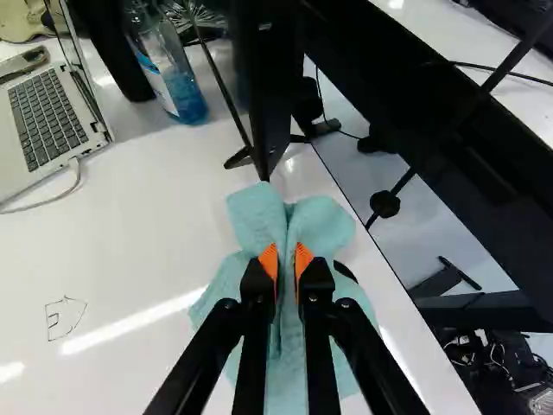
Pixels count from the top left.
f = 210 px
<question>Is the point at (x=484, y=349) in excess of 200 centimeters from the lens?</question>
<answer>Nope.</answer>
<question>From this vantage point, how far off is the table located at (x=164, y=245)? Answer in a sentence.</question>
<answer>From the lens, the table located at (x=164, y=245) is about 28.7 centimeters away.</answer>
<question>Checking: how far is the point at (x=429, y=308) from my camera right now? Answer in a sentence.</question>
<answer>The distance between the lens and the point at (x=429, y=308) is 63.3 centimeters.</answer>
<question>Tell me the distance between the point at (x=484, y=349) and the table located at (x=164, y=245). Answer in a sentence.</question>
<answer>The distance of the point at (x=484, y=349) from the table located at (x=164, y=245) is about 108.3 centimeters.</answer>
